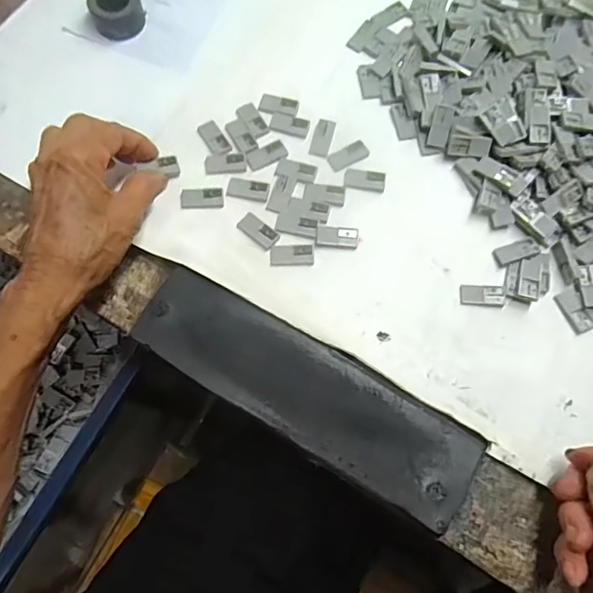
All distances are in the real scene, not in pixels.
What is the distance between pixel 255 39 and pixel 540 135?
224 millimetres

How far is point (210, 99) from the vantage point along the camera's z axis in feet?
1.20

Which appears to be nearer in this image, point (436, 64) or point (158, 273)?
point (158, 273)

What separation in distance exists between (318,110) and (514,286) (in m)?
0.19

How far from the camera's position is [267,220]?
333mm

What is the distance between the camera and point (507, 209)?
339 millimetres

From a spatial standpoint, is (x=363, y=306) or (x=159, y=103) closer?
(x=363, y=306)

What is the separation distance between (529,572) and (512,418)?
0.274 ft

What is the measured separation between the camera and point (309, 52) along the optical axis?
38.2cm

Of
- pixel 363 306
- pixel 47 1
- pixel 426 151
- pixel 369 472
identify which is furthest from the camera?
pixel 47 1

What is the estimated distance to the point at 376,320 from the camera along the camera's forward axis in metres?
0.31

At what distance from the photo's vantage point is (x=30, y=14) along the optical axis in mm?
388

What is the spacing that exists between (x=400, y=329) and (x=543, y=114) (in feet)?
0.61

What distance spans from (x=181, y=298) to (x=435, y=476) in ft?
0.59

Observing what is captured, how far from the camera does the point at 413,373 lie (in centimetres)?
30.2

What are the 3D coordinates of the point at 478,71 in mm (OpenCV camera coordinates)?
(134, -165, 361)

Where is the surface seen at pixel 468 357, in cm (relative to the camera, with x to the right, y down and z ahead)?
(10.9, 3.9, 31.1)

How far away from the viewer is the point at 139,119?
354 mm

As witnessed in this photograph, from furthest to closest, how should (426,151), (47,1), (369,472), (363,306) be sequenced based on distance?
(47,1) → (426,151) → (363,306) → (369,472)

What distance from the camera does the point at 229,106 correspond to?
363 mm

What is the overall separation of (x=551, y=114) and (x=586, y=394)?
0.19 m

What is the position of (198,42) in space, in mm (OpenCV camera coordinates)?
(-77, -199, 386)
